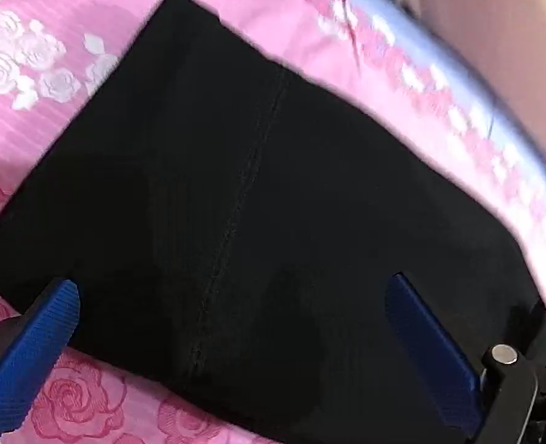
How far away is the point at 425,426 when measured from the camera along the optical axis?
17.0cm

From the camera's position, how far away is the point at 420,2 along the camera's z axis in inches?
16.52

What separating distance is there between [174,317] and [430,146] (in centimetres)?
29.0

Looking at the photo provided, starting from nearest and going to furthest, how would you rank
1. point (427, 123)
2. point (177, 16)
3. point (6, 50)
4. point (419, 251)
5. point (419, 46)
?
point (6, 50), point (177, 16), point (419, 251), point (427, 123), point (419, 46)

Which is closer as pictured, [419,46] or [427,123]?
[427,123]

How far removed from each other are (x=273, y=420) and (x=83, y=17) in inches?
8.29

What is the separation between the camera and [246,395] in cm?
13.2

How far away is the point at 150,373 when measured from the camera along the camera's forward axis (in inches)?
4.56

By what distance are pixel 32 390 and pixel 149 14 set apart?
0.192m

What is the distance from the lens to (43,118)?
0.424 ft

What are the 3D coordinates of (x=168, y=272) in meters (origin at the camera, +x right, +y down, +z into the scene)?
(-0.037, 0.019, 0.132)

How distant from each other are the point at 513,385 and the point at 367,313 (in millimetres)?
117

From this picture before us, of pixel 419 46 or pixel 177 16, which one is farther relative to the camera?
pixel 419 46

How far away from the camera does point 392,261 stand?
0.204m

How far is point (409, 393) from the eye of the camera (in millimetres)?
173

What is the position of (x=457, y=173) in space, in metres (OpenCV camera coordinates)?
(0.186, -0.043, 0.346)

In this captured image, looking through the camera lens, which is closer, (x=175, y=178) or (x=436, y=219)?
(x=175, y=178)

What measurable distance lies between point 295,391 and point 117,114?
135mm

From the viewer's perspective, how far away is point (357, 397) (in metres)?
0.157

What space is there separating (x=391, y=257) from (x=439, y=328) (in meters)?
0.121

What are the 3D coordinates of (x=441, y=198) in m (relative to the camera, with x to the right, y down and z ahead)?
(0.127, -0.014, 0.263)

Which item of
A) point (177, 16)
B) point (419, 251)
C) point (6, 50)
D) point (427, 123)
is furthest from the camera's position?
point (427, 123)

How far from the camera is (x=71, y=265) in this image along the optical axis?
0.114m
